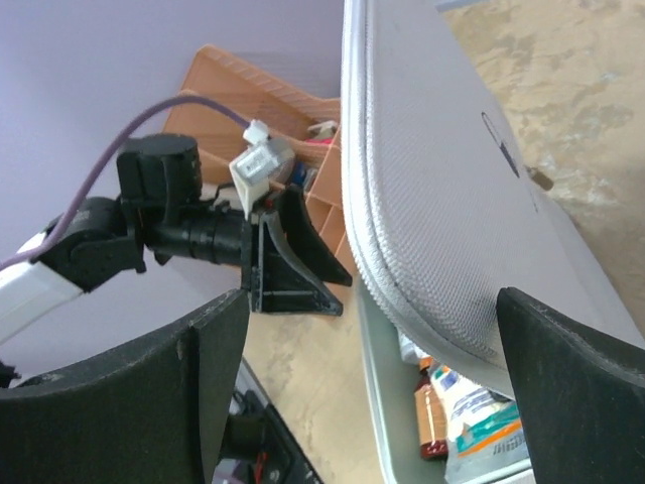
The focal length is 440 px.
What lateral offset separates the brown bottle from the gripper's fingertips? Right by 5.1 centimetres.
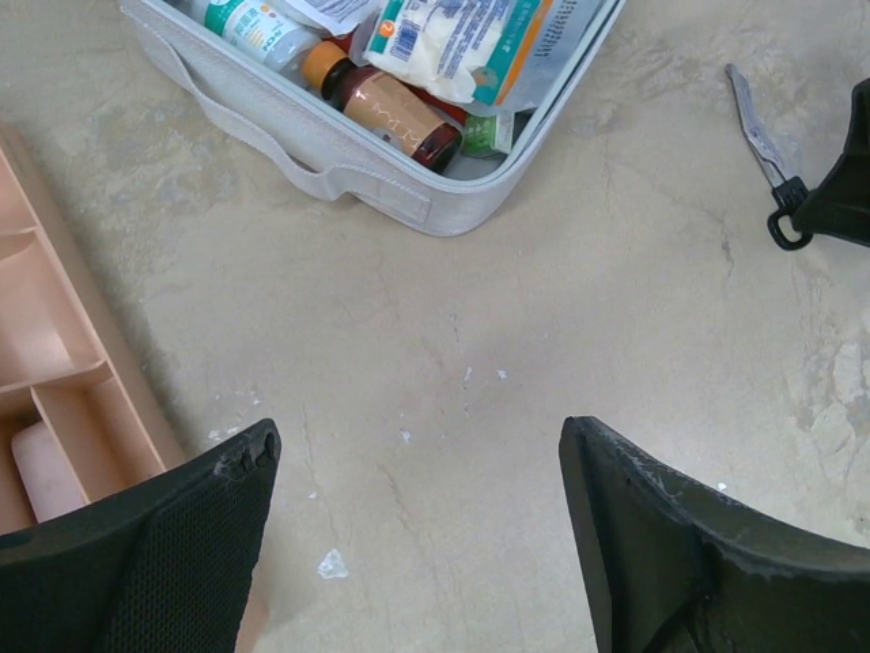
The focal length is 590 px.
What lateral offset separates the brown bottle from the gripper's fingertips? Left by 4.8 centimetres.
